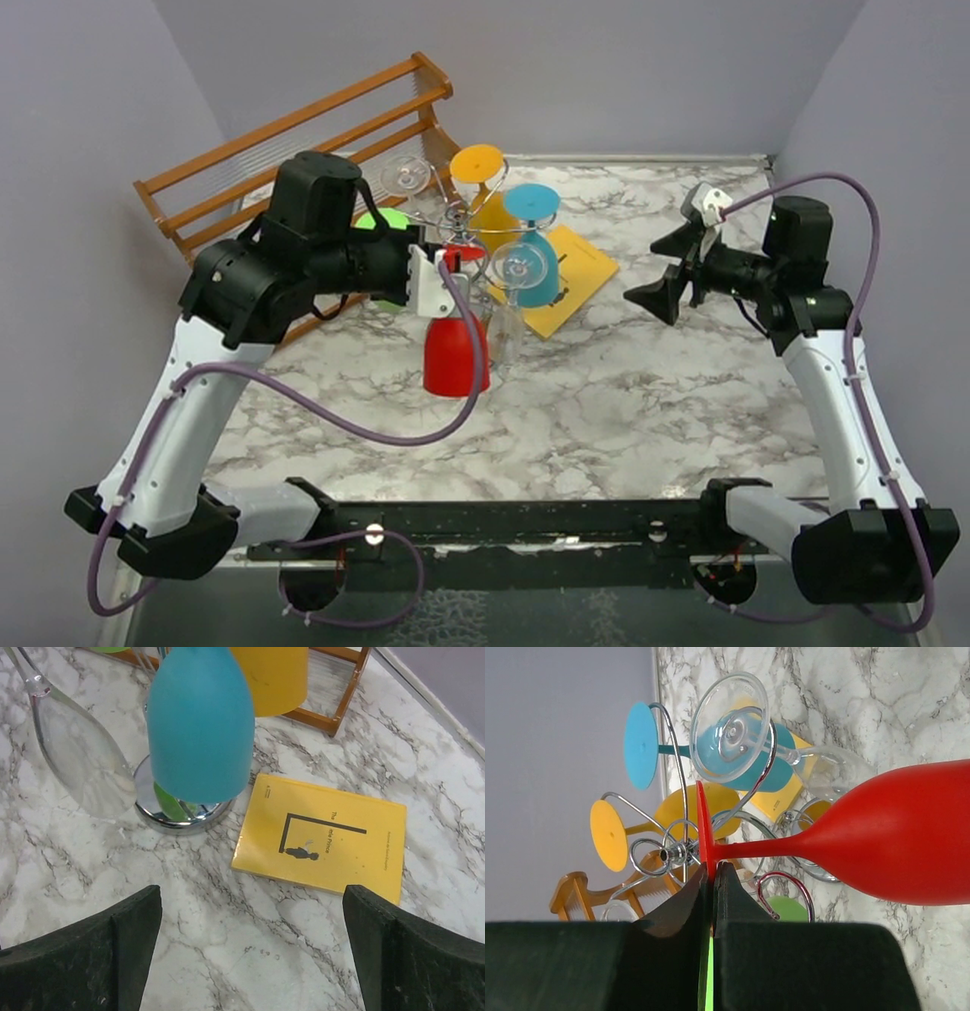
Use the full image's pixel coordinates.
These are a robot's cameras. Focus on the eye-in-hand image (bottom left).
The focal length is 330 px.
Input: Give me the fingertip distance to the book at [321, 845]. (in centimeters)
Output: 29.7 centimeters.
